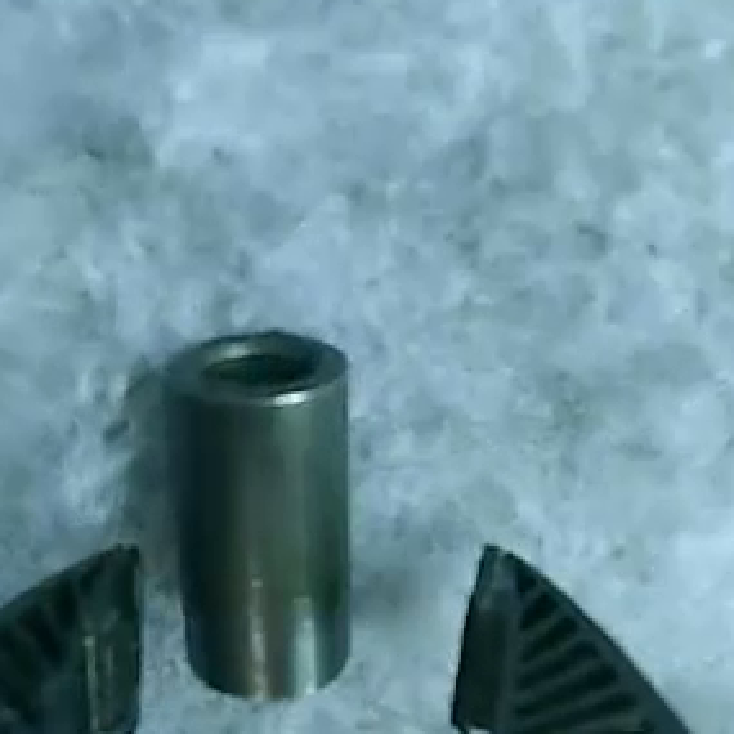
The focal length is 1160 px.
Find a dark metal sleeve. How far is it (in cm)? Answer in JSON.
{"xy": [261, 508], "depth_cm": 11.0}
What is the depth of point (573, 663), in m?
0.11
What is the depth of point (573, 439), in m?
0.12
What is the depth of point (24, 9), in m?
0.11
